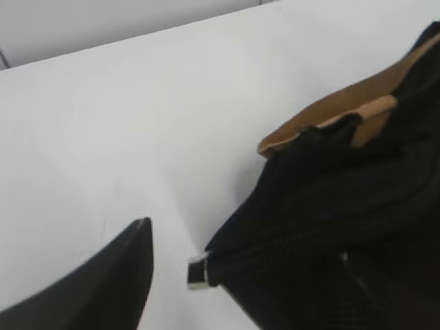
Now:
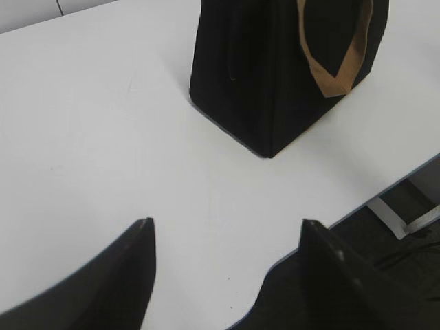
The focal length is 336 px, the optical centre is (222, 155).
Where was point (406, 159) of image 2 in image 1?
out of view
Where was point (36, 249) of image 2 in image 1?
out of view
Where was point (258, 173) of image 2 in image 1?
out of view
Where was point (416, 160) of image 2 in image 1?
out of view
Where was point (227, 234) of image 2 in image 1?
out of view
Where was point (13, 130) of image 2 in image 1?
out of view
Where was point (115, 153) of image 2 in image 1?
out of view
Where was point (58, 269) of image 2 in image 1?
out of view
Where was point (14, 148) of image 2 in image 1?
out of view
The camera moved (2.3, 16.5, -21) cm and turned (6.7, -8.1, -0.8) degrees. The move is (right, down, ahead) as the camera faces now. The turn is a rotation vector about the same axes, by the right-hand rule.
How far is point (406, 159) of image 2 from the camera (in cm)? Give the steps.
Same point in image 1: out of view, so can't triangulate
Depth ~ 44.1 cm
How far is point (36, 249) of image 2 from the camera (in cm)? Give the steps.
Same point in image 1: out of view, so can't triangulate
Depth ~ 34.4 cm
